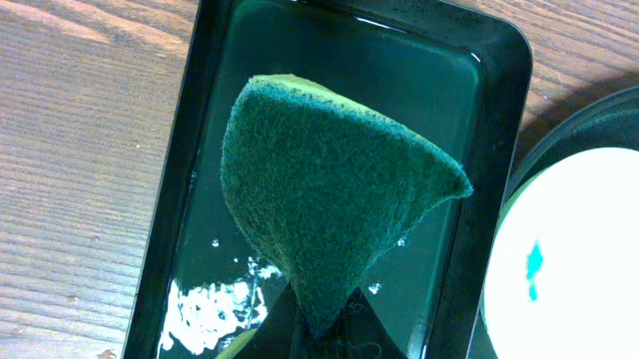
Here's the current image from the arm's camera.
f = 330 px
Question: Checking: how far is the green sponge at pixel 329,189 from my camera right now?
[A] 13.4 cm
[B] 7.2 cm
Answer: [B] 7.2 cm

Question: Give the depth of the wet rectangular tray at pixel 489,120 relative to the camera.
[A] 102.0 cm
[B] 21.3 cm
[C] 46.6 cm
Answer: [B] 21.3 cm

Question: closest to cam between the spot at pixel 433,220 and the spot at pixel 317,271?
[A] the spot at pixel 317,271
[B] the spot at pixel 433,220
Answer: [A] the spot at pixel 317,271

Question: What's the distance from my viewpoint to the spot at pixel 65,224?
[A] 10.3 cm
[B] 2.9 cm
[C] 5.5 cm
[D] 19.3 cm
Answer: [D] 19.3 cm

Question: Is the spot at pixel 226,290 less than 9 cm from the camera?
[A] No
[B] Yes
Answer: [A] No

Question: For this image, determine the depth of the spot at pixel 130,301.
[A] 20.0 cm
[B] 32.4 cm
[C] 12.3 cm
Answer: [A] 20.0 cm

